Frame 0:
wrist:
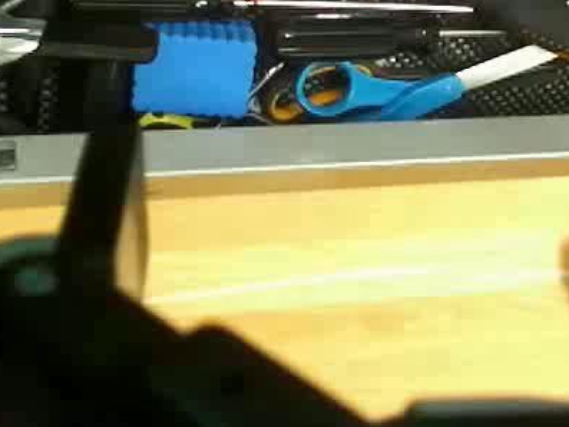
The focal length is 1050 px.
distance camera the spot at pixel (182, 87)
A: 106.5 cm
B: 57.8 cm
B
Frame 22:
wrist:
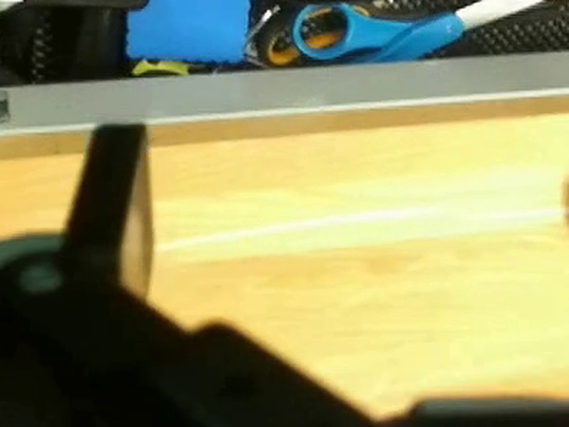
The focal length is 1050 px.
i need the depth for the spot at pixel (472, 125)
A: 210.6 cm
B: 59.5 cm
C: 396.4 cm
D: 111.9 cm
B
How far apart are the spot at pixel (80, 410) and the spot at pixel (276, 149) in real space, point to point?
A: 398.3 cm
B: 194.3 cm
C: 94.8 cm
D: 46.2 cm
D
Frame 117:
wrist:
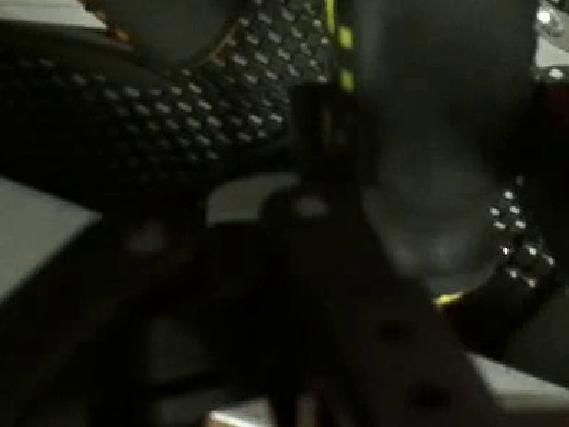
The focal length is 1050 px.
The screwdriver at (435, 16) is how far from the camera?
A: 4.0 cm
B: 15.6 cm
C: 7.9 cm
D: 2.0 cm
B
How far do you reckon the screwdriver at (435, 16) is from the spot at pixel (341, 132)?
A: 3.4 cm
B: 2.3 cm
B
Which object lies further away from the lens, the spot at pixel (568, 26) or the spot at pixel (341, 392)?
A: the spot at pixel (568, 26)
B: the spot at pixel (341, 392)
A
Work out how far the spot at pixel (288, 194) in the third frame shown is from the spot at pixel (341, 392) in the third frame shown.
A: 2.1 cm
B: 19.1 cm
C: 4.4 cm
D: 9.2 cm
C
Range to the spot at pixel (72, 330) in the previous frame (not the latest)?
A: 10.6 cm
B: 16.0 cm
A
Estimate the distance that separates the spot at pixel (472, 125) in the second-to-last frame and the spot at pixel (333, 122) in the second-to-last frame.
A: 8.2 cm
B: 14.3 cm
A
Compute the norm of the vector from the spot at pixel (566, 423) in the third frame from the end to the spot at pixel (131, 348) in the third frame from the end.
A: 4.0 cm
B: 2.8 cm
A
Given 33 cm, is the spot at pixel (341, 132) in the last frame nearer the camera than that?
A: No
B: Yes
B
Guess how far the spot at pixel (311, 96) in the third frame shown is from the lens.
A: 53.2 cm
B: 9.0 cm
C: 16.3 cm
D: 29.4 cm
C
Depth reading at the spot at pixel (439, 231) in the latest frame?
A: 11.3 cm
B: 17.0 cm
B
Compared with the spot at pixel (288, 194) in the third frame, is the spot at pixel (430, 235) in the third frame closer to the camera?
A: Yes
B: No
B
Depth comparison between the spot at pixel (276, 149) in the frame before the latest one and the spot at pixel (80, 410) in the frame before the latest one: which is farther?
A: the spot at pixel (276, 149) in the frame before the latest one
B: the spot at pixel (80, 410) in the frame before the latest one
A
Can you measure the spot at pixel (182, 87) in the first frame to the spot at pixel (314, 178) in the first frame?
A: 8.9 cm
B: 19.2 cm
A
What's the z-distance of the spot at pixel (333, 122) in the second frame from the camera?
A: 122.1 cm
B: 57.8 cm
B
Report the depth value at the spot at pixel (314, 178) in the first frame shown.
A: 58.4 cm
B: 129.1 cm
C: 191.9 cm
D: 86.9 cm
A
